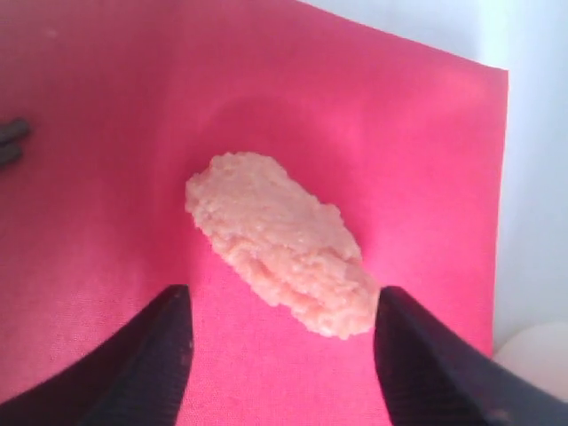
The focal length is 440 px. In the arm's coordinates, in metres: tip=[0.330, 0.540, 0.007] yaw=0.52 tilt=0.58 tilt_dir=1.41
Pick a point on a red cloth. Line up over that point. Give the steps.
Red cloth: pixel (107, 223)
Going straight down, the gripper lands at: (270, 307)
Offset right in the picture: about -0.044 m
Offset up in the picture: about 0.023 m
Picture right, in the arm's axes = (cos(yaw), sin(yaw)) = (cos(0.52), sin(0.52)) = (0.868, 0.497)
Picture up, in the arm's axes = (-sin(yaw), cos(yaw)) = (-0.497, 0.868)
Move = offset right * picture right + offset up * picture up = -0.044 * (0.868, 0.497) + 0.023 * (-0.497, 0.868) = (-0.050, -0.002) m
New position = tip + move = (0.330, 0.540) + (-0.050, -0.002) = (0.280, 0.538) m
Length of the move = sqrt((-0.050)^2 + (-0.002)^2) = 0.050 m
Lined up already (within 0.02 m)? 0.050 >= 0.02, so no
